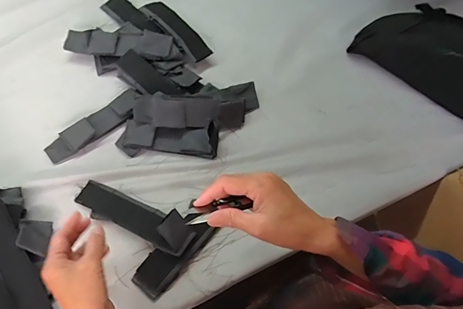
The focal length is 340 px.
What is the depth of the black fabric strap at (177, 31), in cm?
64.7
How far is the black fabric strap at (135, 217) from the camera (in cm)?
50.3
